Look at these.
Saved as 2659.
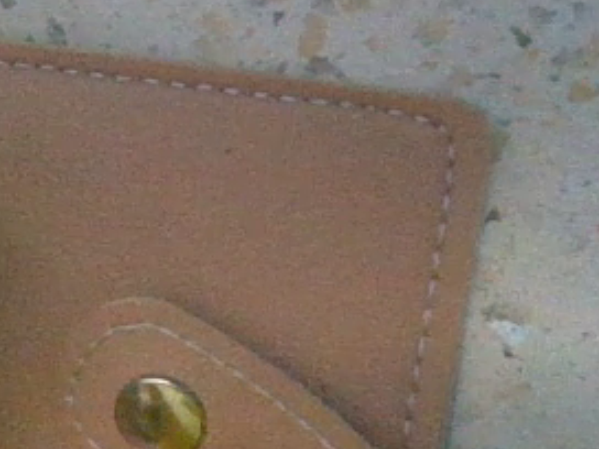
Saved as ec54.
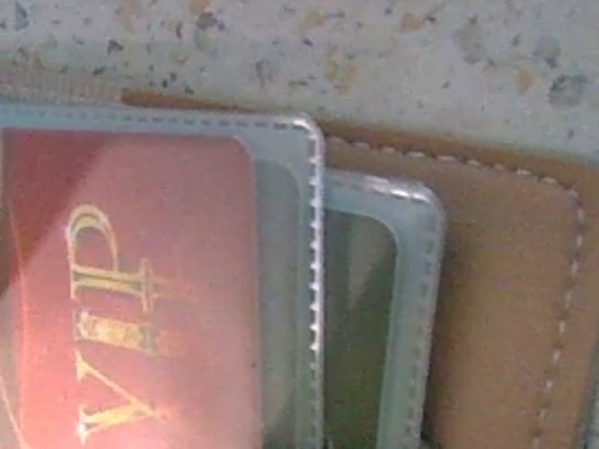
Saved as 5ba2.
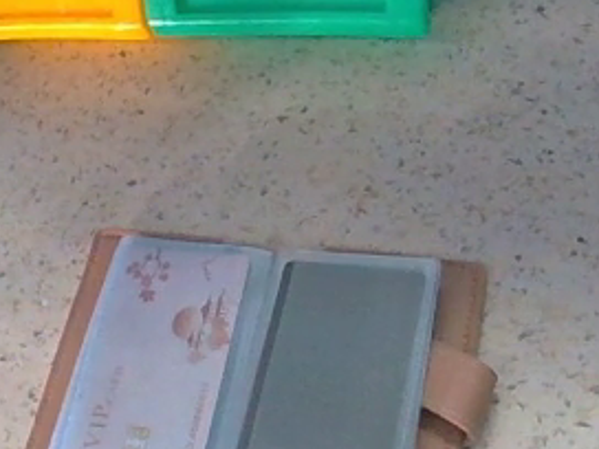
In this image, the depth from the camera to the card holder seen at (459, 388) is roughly 10.8 inches.
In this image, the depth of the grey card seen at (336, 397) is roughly 11.2 inches.
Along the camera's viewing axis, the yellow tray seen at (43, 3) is 15.0 inches out.
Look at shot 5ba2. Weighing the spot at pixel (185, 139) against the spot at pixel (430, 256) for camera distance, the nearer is the spot at pixel (430, 256).
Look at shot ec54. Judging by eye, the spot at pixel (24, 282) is 4.0 inches from the camera.
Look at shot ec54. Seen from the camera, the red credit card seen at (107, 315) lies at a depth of 3.8 inches.
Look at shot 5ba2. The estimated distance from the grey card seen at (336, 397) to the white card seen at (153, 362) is 2.8 inches.
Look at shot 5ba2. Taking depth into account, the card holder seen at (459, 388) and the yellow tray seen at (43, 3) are 9.8 inches apart.
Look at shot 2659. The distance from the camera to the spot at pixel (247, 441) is 3.8 inches.
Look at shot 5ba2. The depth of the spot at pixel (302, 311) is 12.0 inches.
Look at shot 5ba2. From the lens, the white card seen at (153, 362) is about 12.4 inches away.
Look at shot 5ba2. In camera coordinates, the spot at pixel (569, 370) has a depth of 11.1 inches.
